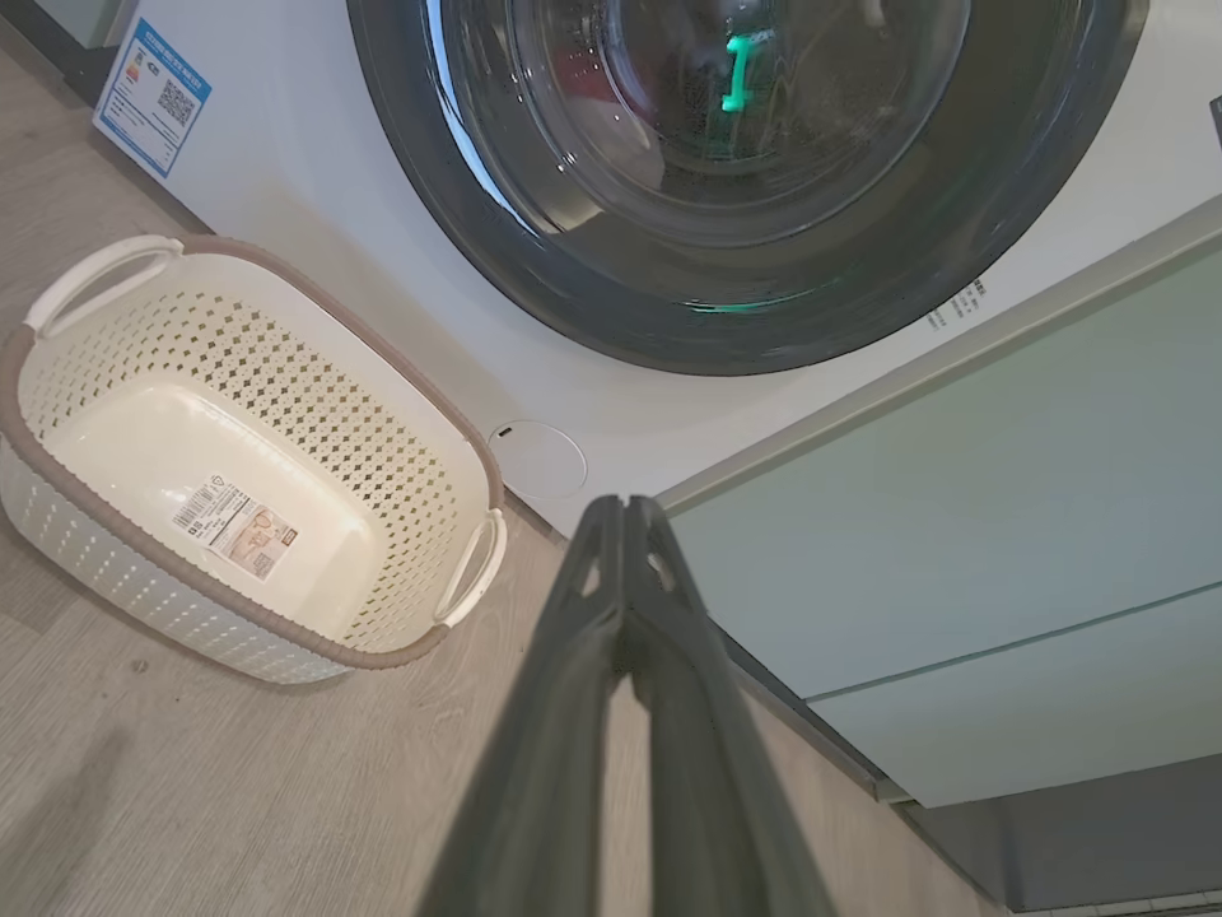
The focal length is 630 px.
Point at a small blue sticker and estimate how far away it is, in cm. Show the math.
Location: (155, 97)
Edge pixels: (115, 78), (195, 120)
Size in pixels = √((195 - 115)² + (120 - 78)²) = 90 px
Physical size ≈ 7.5 cm
Distance = focal length × physical size / size in pixels = 630 × 7.5 / 90 = 52.5 cm
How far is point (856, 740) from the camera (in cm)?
96.8
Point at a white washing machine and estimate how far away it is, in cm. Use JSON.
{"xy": [665, 208], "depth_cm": 47.4}
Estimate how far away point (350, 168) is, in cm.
49.8
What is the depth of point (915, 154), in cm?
41.2
